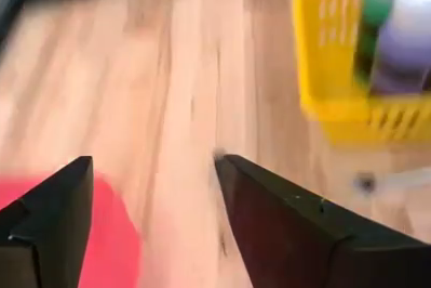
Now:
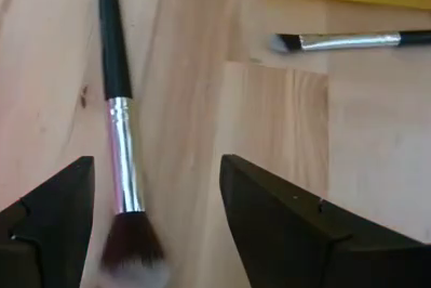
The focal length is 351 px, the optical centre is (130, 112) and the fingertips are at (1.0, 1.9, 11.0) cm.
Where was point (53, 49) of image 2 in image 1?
[192, 212]
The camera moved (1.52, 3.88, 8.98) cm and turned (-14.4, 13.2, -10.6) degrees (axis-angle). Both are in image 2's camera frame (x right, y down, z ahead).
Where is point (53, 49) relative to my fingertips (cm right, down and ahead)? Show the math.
In image 1: (192, 212)
Lens distortion: small
Without the rotation = (192, 212) rotated by (14.4, -13.2, 10.6) degrees = (99, 123)
Parallax in y = 123 - 49 = 74 px
Pixels from centre = 123 - 112 = 11 px
Depth = (focal length × move down - pixels from centre × move ahead) / parallax = (351 × 3.88 - 11 × 8.98) / 74 = (1361.88 - 98.78) / 74 = 1263.1 / 74 = 17.1 cm
Right of the camera = (x - centre x) × depth / focal length = (53 - 130) × 17.1 / 351 = -3.8 cm
Down from the camera = (y - centre y) × depth / focal length = (49 - 112) × 17.1 / 351 = -3.1 cm
From the fingertips = (right, down, depth) - fingertips = (-3.8, -3.1, 17.1) - (1.0, 1.9, 11.0) = (-4.8, -5.0, 6.1) cm
Would the fingertips close on that exact spot? no
